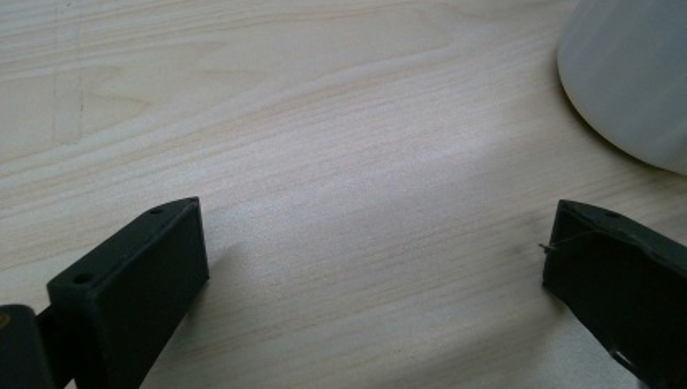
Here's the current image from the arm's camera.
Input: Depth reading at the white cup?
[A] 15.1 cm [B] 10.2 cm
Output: [B] 10.2 cm
